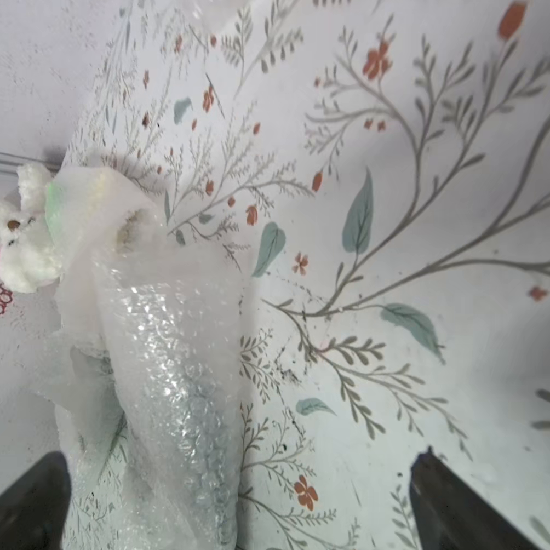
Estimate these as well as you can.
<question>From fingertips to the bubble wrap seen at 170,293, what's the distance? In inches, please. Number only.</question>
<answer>4.9</answer>
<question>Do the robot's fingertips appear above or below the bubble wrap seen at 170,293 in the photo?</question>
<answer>below</answer>
